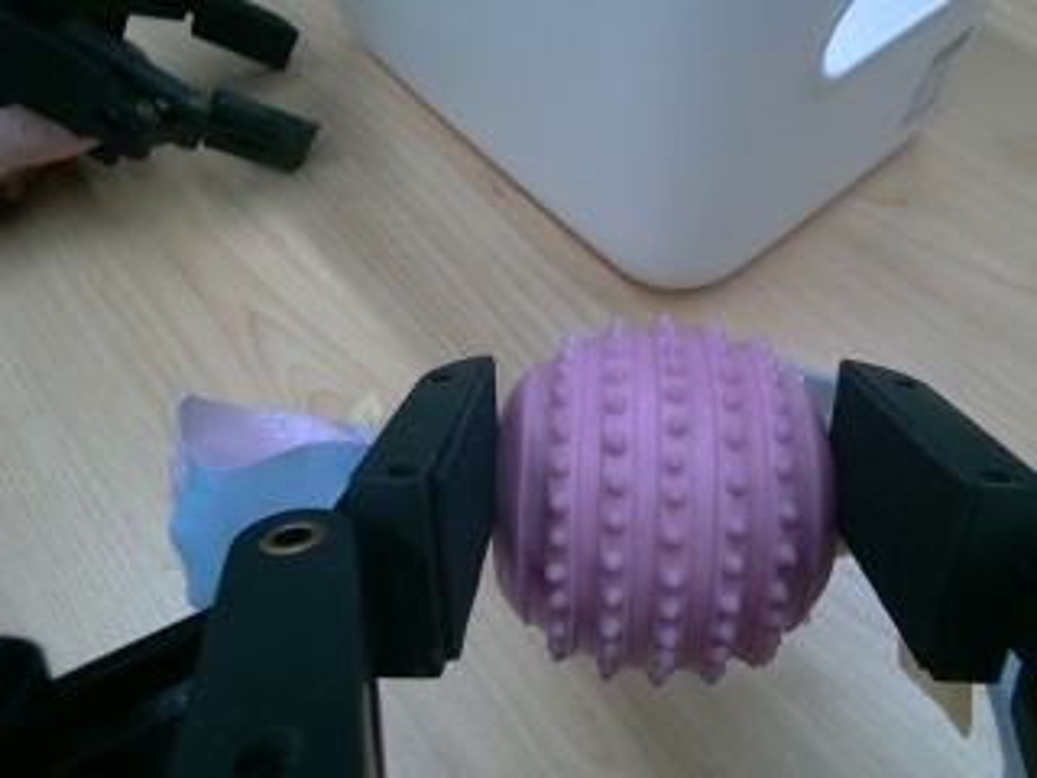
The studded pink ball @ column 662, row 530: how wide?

~4.5 centimetres

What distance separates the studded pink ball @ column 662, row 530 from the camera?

~8.9 centimetres

